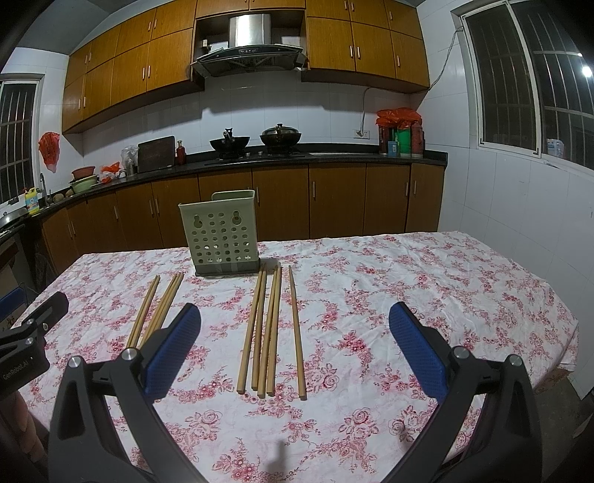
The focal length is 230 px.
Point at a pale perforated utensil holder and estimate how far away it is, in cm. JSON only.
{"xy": [219, 229], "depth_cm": 38.4}
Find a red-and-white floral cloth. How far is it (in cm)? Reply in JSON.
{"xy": [366, 408], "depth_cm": 17.6}
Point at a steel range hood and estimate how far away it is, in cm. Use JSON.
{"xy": [252, 51], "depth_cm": 121.2}
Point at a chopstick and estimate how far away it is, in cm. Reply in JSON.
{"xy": [242, 378], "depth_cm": 21.7}
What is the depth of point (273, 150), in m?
1.672
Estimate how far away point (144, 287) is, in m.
0.373
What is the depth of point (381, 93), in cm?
179.5
